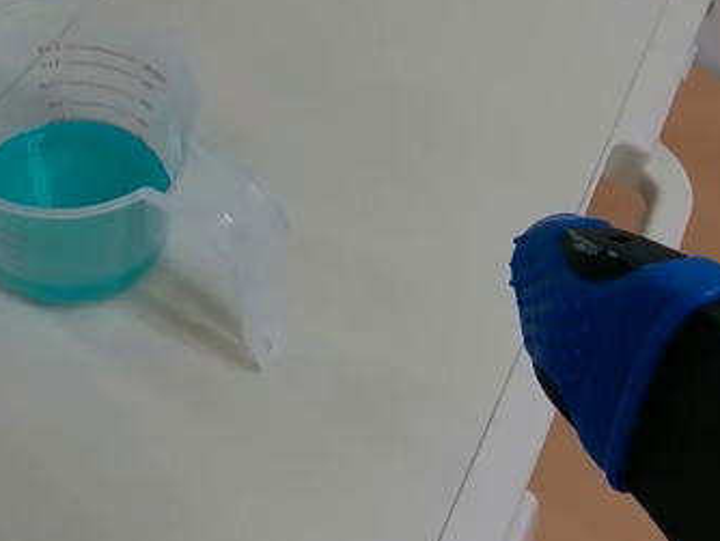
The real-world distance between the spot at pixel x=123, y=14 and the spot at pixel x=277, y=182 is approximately 12.5 cm.
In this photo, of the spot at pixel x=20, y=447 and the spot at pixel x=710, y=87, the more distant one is the spot at pixel x=710, y=87.
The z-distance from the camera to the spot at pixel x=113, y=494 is 29.3 cm.
